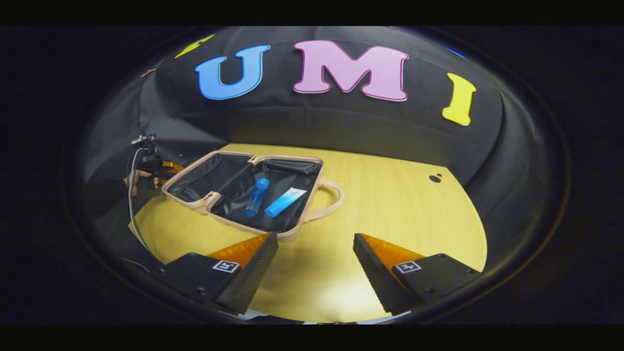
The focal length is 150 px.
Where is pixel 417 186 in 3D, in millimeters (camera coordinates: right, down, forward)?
(382, -3, 430)

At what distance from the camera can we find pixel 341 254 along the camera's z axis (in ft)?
0.89

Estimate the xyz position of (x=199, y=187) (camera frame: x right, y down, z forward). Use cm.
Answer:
(-37.9, 0.2, 37.8)

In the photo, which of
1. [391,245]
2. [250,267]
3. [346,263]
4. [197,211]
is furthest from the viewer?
[197,211]

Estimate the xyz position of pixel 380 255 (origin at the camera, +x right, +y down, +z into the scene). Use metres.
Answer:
(0.052, 0.059, 0.091)

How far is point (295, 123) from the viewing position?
521 millimetres

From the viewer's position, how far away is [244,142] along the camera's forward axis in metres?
0.66

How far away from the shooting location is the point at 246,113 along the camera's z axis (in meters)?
0.50

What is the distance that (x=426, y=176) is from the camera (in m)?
0.48

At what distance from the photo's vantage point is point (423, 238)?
0.27 metres

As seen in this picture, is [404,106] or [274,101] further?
[274,101]

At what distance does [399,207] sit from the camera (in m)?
0.36

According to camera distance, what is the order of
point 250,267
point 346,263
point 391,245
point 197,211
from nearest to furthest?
point 250,267 → point 391,245 → point 346,263 → point 197,211

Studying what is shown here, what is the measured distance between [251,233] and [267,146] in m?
0.48

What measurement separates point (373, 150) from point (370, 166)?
0.333 ft

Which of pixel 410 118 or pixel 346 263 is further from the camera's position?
pixel 410 118

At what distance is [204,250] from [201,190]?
22.4 centimetres

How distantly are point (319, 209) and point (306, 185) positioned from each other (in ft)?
0.33

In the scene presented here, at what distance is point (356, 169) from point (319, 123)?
0.24 m

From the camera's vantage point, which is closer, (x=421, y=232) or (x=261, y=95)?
(x=421, y=232)

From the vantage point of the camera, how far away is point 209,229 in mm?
302

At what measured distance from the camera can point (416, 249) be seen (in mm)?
252

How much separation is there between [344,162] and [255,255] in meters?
0.50
